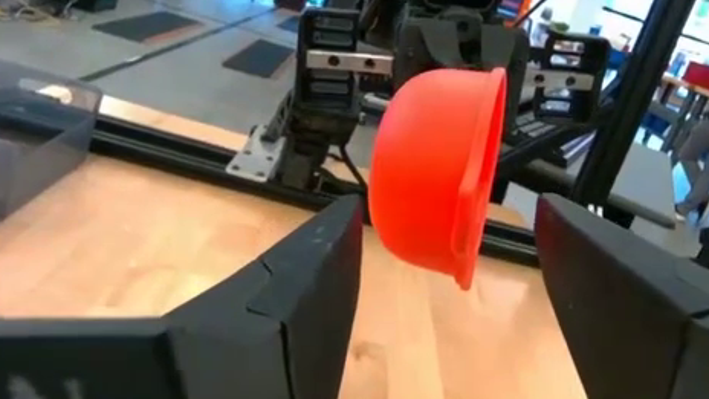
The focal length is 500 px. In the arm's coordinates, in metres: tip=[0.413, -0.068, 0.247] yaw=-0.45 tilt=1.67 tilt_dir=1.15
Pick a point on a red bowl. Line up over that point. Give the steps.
Red bowl: at (439, 168)
Going straight down, the gripper lands: below the image
Gap right in the image ≈ -0.004 m
Gap up in the image ≈ 0.006 m
Image right, in the arm's axes = (cos(yaw), sin(yaw)) = (cos(-0.45), sin(-0.45)) = (0.900, -0.435)
Image up, in the arm's axes = (-sin(yaw), cos(yaw)) = (0.435, 0.900)
Move = gap right · image right + gap up · image up = -0.004 · (0.900, -0.435) + 0.006 · (0.435, 0.900) = (-0.001, 0.007) m
Goal = tip + move = (0.413, -0.068) + (-0.001, 0.007) = (0.412, -0.061) m
Length of the move = √((-0.001)² + 0.007²) = 0.007 m
Lined up already (within 0.02 m)? 0.007 < 0.02, so yes
